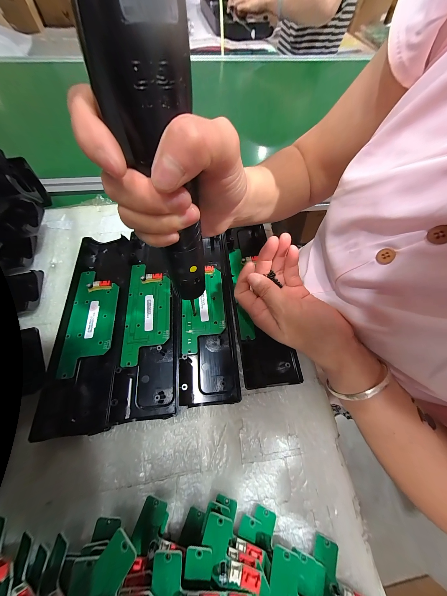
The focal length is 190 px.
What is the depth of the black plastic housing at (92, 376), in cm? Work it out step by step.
Opposite edges: (122, 236), (68, 437)
True span ≈ 26.1 cm
Span in pixels = √((122 − 68)² + (437 − 236)²) = 208 px
Depth = focal length × true span ÷ span in pixels = 190 × 26.1 ÷ 208 = 23.8 cm
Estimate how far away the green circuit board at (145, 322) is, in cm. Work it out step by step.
Opposite edges: (143, 264), (131, 367)
True span ≈ 13.2 cm
Span in pixels = √((143 − 131)² + (367 − 264)²) = 104 px
Depth = focal length × true span ÷ span in pixels = 190 × 13.2 ÷ 104 = 24.1 cm
